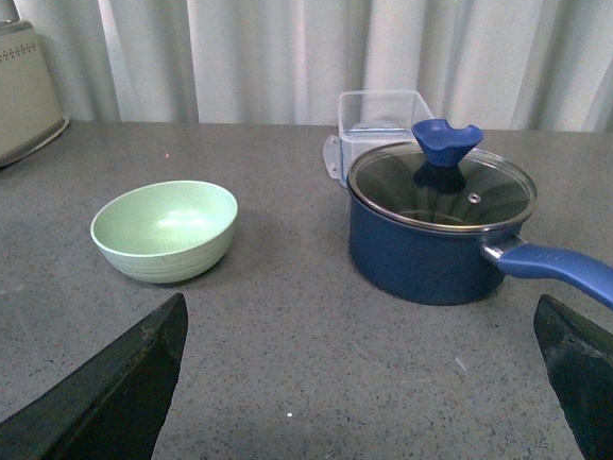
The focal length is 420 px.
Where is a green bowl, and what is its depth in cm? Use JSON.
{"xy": [163, 232], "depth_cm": 44.8}
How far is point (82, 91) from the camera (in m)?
0.763
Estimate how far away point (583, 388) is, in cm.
8.3
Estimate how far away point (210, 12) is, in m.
0.669
